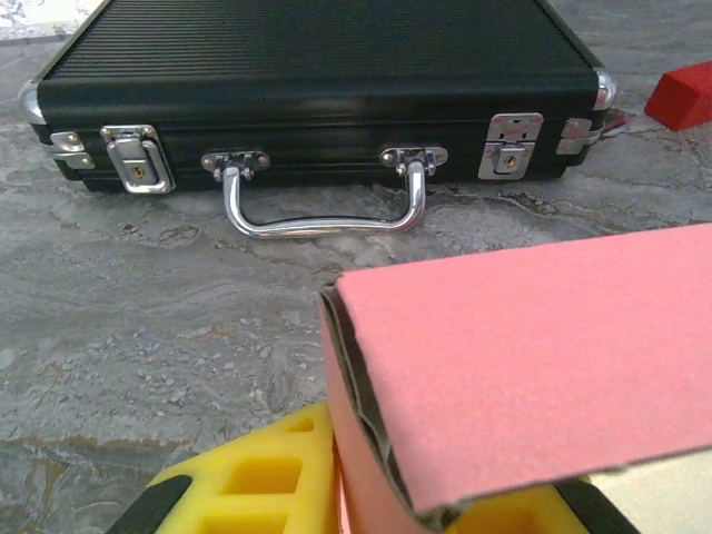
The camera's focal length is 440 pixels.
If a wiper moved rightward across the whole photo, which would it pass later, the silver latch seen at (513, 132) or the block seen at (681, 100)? the block
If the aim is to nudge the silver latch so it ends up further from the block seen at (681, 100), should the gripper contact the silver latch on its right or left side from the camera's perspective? right
